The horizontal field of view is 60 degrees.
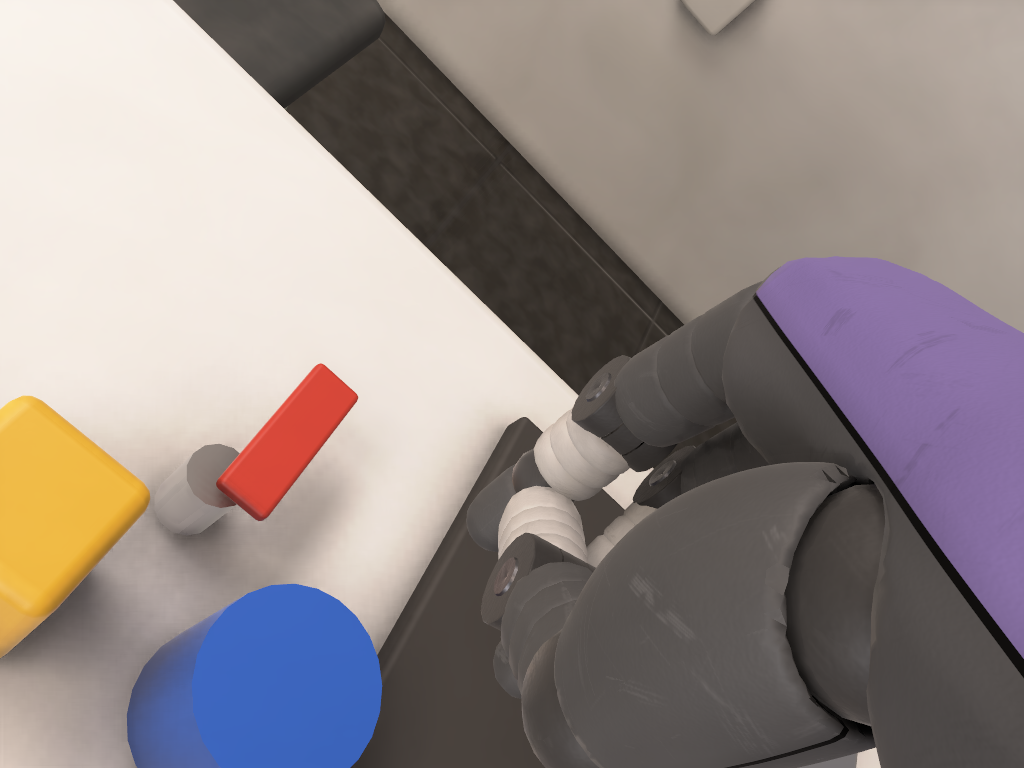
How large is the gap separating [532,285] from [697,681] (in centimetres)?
157.3

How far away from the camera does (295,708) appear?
225 millimetres

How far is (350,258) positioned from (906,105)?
1.368 metres

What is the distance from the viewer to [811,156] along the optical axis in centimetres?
157.2

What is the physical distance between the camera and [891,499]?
0.251 feet

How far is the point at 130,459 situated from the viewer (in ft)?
0.905

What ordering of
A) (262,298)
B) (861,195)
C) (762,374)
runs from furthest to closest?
(861,195) > (262,298) > (762,374)

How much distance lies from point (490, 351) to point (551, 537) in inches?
9.62

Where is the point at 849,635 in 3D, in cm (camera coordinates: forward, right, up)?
(7.6, 2.9, -2.1)

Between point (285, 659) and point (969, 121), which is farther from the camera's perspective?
point (969, 121)

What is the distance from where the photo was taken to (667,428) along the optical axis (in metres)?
0.151

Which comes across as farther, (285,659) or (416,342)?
(416,342)

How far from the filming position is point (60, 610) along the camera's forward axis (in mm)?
247

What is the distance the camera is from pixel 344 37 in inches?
27.10

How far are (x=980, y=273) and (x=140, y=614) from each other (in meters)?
1.657

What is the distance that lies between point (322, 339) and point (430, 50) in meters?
1.519

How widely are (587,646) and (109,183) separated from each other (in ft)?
0.910

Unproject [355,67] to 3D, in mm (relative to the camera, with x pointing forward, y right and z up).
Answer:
(1587, -280, 566)

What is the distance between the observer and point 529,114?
1.728m

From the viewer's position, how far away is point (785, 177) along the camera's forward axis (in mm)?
1615

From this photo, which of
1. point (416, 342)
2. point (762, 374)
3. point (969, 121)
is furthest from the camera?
point (969, 121)

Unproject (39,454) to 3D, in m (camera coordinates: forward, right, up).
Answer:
(0.202, -0.108, -0.016)

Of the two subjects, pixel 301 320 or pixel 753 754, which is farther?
pixel 301 320
